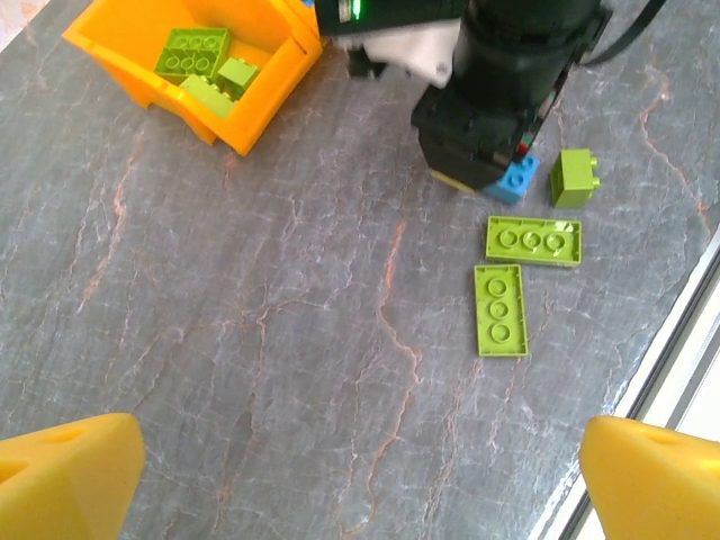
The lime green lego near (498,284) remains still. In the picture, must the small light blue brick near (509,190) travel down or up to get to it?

down

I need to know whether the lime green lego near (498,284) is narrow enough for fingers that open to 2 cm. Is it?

no

